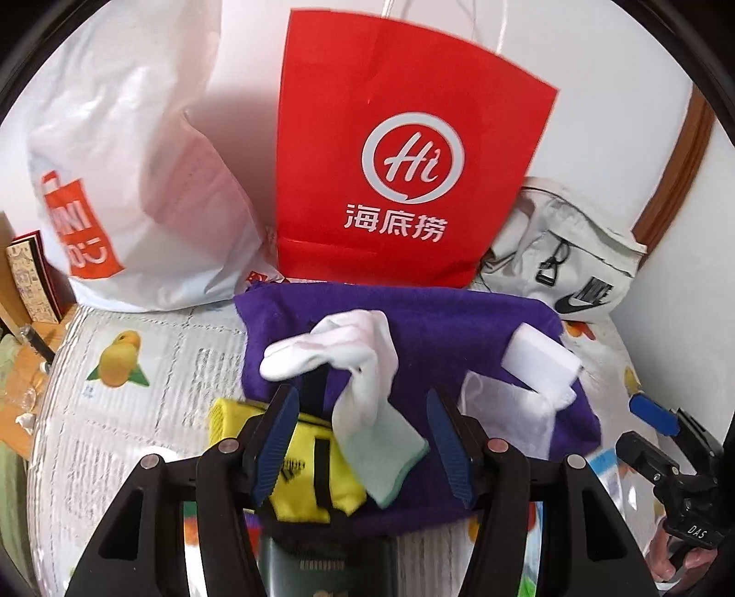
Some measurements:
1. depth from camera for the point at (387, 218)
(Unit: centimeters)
approximately 25.0 cm
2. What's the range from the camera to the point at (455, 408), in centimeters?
approximately 9.6 cm
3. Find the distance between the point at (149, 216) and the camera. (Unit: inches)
approximately 5.4 in
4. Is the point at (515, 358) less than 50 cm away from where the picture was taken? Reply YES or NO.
YES
